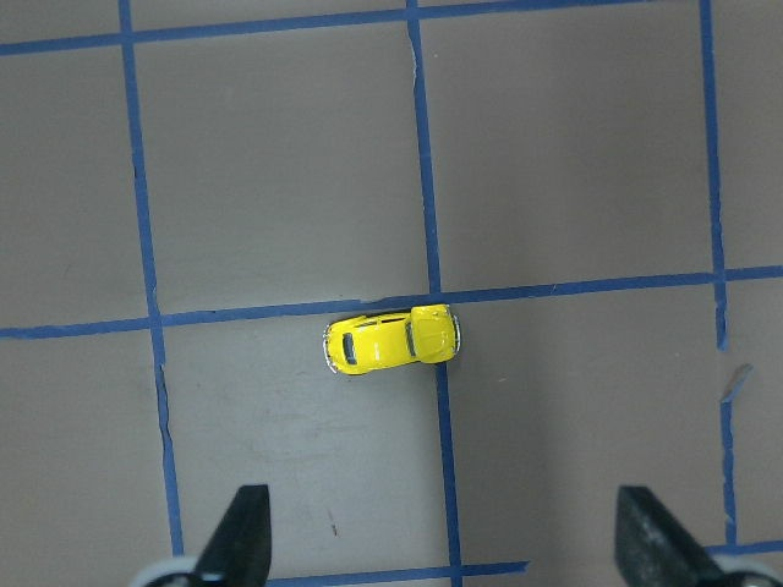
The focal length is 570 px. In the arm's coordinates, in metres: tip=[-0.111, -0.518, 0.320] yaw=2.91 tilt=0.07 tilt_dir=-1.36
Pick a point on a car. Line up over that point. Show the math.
Car: at (392, 340)
Spot straight below the gripper: (421, 350)
Offset right in the image ≈ -0.023 m
Offset up in the image ≈ 0.009 m
Image right, in the arm's axes = (cos(yaw), sin(yaw)) = (cos(2.91), sin(2.91)) = (-0.973, 0.230)
Image up, in the arm's axes = (-sin(yaw), cos(yaw)) = (-0.230, -0.973)
Move = offset right · image right + offset up · image up = -0.023 · (-0.973, 0.230) + 0.009 · (-0.230, -0.973) = (0.020, -0.014) m
Goal = tip + move = (-0.111, -0.518) + (0.020, -0.014) = (-0.091, -0.532) m
Length of the move = √(0.020² + (-0.014)²) = 0.024 m
Lined up already (within 0.02 m)? 0.024 ≥ 0.02, so no
